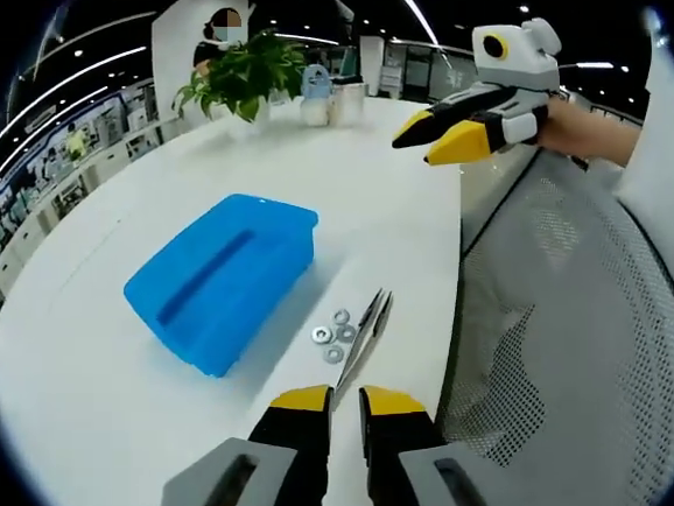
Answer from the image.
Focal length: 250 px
Of the surface at (231, 152) and the surface at (320, 237), the lower depth value goes to the surface at (320, 237).
Of the two, the surface at (461, 198) and the surface at (283, 282), the farther is the surface at (461, 198).
The surface at (335, 448) has a depth from the camera of 12.4 centimetres.
Measured from the camera, the surface at (376, 220) is 30.9 centimetres away.
The Euclidean distance from the surface at (376, 220) to the surface at (241, 308) measures 20.4 centimetres.
The surface at (241, 308) lies at roughly 16.2 centimetres from the camera.
